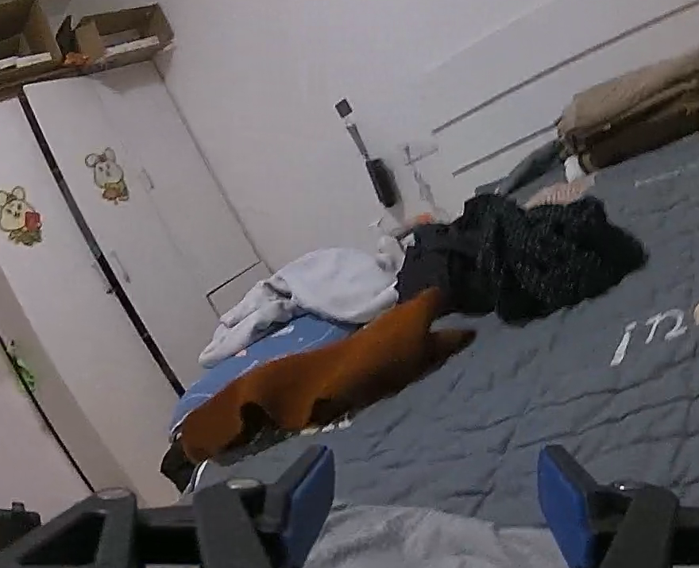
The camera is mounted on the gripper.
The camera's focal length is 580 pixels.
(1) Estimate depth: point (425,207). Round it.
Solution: 222 centimeters
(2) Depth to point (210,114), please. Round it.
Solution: 261 centimeters
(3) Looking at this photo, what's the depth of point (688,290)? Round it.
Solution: 54 centimeters
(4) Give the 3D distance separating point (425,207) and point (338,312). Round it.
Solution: 102 centimeters
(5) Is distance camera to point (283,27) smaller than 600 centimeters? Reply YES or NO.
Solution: YES
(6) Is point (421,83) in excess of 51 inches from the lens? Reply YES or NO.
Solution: YES
